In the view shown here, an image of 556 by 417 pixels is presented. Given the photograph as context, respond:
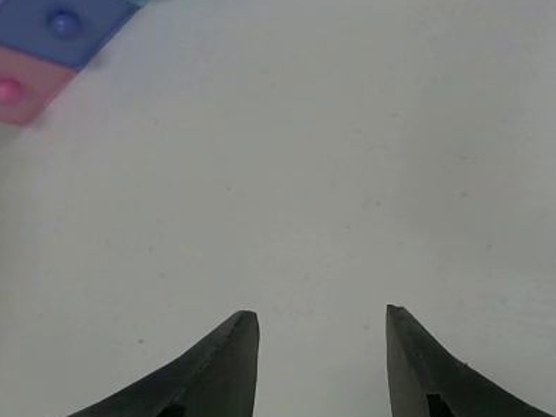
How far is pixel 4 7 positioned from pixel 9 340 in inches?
10.00

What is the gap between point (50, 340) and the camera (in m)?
0.439

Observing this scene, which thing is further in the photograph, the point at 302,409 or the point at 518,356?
the point at 302,409

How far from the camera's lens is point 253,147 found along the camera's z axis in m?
0.341

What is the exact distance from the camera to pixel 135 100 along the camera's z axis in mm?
404

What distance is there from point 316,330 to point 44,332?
24.4 cm

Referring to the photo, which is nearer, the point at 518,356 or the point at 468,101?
the point at 518,356

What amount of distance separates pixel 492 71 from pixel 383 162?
6.9cm

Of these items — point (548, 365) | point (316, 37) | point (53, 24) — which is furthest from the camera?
point (53, 24)

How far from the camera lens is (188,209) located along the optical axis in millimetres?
367

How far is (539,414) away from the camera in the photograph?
73 mm

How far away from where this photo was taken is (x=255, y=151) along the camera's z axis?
34.0cm

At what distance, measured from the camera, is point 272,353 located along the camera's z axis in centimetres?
32.0

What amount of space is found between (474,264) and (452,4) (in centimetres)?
12.8

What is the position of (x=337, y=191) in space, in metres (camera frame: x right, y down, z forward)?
(0.033, -0.009, 0.305)

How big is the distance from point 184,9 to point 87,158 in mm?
130

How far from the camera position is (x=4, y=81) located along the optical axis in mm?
424

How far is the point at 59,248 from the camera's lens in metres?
0.441

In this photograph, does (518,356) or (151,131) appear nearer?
(518,356)

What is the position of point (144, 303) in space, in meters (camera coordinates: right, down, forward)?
(-0.089, 0.064, 0.384)

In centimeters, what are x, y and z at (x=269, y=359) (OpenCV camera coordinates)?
(-0.5, 8.7, 32.1)

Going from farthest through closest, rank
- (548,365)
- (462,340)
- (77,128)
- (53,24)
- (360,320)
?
(77,128) > (53,24) > (360,320) > (462,340) > (548,365)

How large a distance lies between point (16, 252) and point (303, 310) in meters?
0.277
